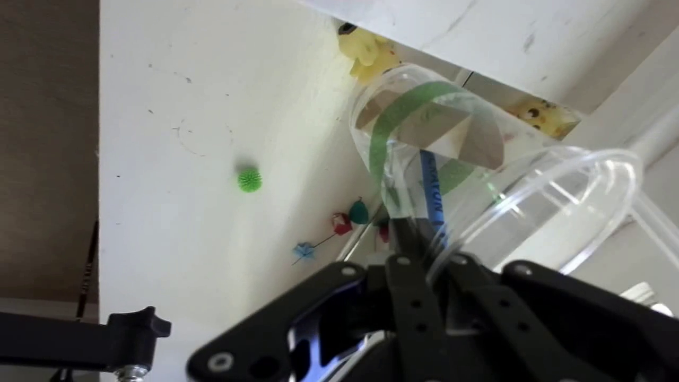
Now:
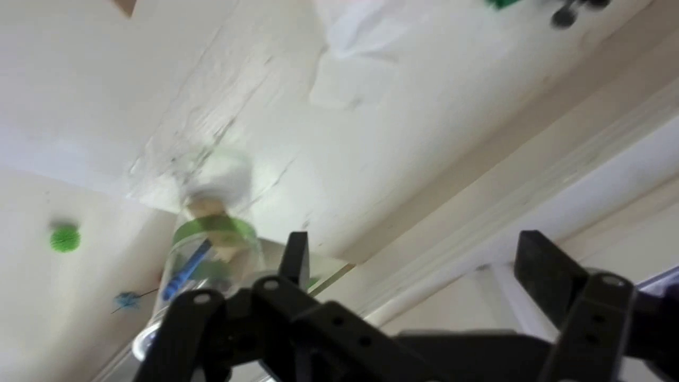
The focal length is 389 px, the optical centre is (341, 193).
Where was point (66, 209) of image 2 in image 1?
[246, 150]
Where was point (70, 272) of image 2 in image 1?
[254, 221]
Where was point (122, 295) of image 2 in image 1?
[299, 245]
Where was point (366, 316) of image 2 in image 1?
[630, 150]
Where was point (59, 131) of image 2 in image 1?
out of view
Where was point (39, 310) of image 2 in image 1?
[233, 265]
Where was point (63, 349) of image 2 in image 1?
[254, 309]
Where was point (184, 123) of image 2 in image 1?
out of view
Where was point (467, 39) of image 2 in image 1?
out of view
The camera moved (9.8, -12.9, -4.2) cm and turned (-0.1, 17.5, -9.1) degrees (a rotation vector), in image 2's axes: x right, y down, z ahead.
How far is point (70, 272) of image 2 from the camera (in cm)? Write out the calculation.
In image 1: (254, 221)
Lens distortion: small
Corrected for the turn = (254, 221) rotated by (0.1, -17.5, 9.1) degrees = (112, 198)
Disparity in y = 198 - 272 = -74 px
Pixels from centre = 198 - 193 = 5 px
Depth = (focal length * move down - pixels from centre * move ahead) / disparity = (389 * (-12.9) - 5 * (-4.2)) / (-74) = (-5018.1 - (-21)) / (-74) = -4997.1 / (-74) = 67.5 cm
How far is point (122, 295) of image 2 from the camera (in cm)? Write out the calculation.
In image 1: (299, 245)
Lens distortion: small
Corrected for the turn = (299, 245) rotated by (0.1, -17.5, 9.1) degrees = (162, 231)
Disparity in y = 231 - 295 = -64 px
Pixels from centre = 231 - 193 = 38 px
Depth = (focal length * move down - pixels from centre * move ahead) / disparity = (389 * (-12.9) - 38 * (-4.2)) / (-64) = (-5018.1 - (-159.6)) / (-64) = -4858.5 / (-64) = 75.9 cm
